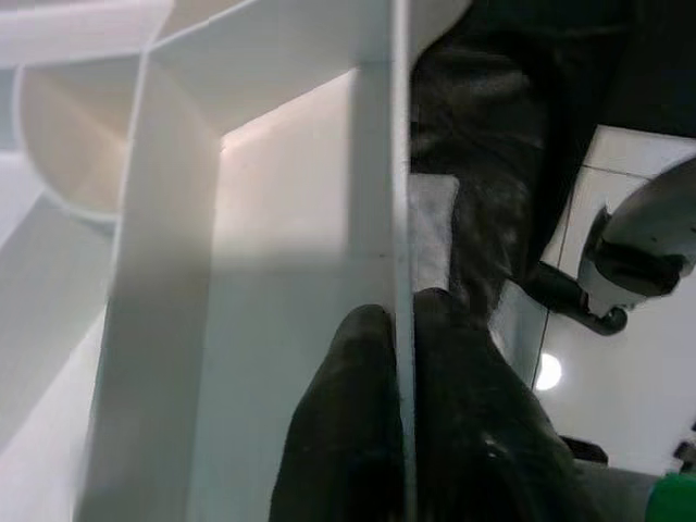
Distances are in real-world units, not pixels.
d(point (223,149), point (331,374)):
12.6 cm.
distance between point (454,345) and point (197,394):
10.2 cm.
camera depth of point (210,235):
16.1 cm.
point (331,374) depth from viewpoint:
6.9 cm.
